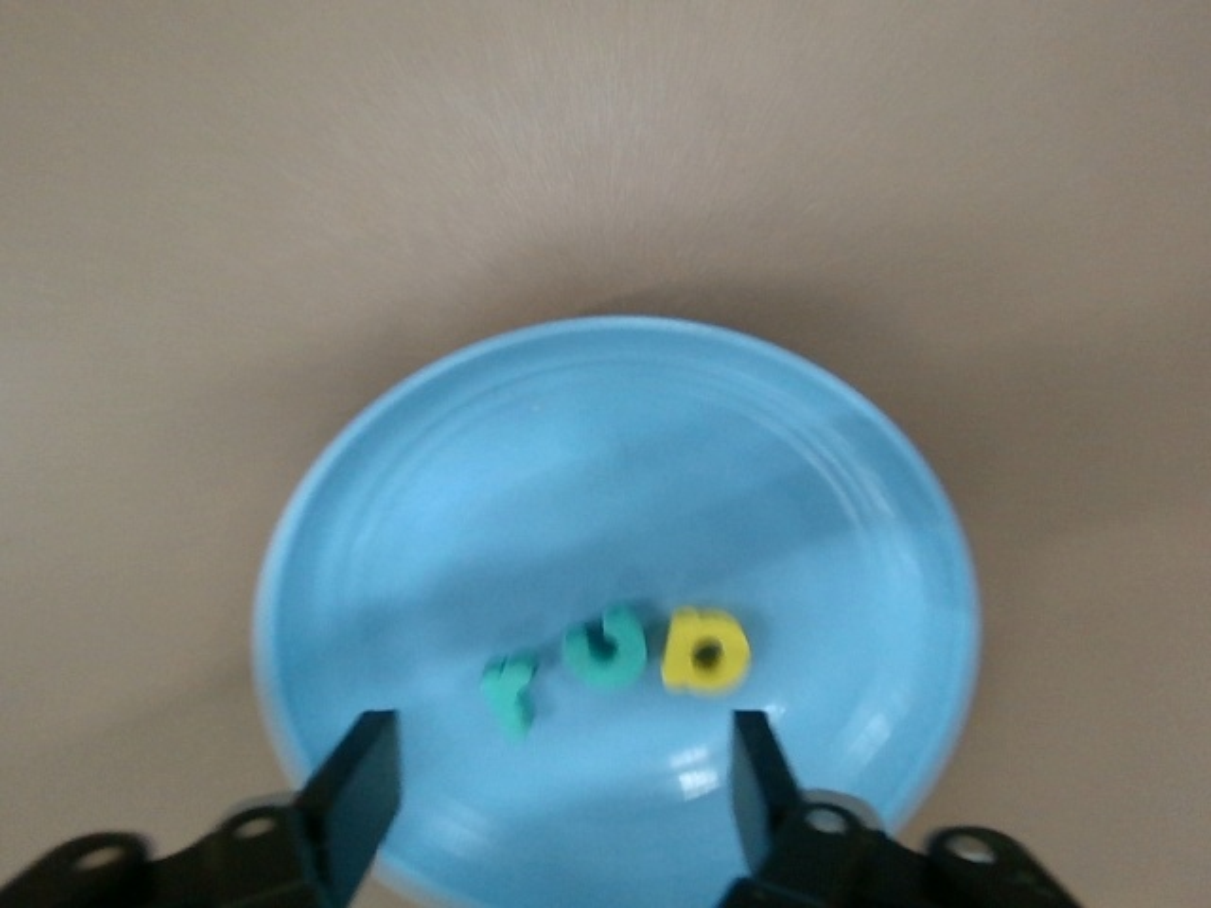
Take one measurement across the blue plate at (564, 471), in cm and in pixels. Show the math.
Actual size ≈ 19.8 cm
Opposite edges: (258, 612), (977, 612)
Size in the image = 977 - 258 = 719 px
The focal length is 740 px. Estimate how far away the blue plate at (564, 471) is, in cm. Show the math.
Depth = focal length × actual size / size in the image = 740 × 19.8 / 719 = 20.4 cm
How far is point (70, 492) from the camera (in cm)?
21.3
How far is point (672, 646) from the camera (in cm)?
21.7
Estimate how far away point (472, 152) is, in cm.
18.8
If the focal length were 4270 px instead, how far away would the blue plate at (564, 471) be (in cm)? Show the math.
Depth = focal length × actual size / size in the image = 4270 × 19.8 / 719 = 117.6 cm
